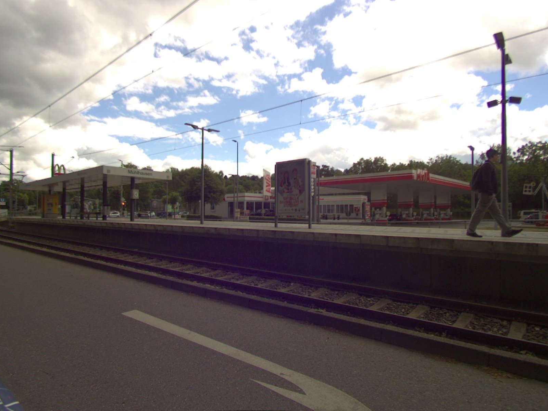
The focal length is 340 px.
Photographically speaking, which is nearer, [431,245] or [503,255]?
[503,255]

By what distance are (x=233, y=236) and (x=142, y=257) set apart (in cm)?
405

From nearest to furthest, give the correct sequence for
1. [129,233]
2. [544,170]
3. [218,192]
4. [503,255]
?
1. [503,255]
2. [129,233]
3. [218,192]
4. [544,170]

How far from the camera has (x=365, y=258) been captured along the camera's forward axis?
8.18 m

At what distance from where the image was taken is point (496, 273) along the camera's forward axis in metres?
6.60

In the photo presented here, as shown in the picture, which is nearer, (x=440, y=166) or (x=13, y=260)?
(x=13, y=260)

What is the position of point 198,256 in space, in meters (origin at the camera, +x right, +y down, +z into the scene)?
(-2.70, 1.76, 12.08)

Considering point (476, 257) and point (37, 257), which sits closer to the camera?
point (476, 257)

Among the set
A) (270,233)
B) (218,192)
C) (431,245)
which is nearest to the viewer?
(431,245)

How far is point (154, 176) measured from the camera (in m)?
18.9

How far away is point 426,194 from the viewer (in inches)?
2227

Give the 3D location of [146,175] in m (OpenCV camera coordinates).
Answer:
(-7.06, -1.59, 18.48)

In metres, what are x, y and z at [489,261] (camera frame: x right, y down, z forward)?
(4.01, 1.02, 6.64)

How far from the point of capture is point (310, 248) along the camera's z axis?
9.12 m

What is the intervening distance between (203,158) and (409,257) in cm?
996

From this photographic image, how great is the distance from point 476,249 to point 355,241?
227cm

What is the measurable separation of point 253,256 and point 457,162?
8059cm

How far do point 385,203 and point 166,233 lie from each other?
35.7 m

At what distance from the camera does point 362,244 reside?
24.9 ft

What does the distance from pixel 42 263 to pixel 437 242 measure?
9.99 metres

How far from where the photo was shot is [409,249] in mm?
6956

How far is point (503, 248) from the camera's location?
5.95m

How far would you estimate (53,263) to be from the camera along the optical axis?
30.0 ft
